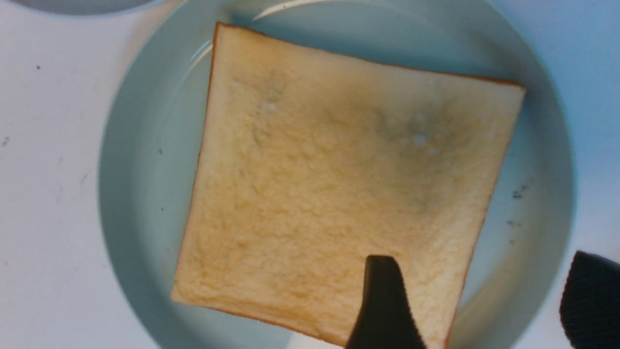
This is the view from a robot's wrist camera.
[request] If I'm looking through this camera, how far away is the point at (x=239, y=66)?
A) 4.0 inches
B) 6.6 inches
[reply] B)
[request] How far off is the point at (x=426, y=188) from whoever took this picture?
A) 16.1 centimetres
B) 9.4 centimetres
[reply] A)
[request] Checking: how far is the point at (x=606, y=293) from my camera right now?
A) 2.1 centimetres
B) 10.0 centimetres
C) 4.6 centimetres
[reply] B)
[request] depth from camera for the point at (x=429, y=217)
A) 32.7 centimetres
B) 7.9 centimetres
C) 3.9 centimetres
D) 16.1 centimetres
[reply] D)
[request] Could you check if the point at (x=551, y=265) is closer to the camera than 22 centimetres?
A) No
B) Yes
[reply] B)
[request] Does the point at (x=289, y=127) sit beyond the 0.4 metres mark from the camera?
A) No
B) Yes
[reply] A)
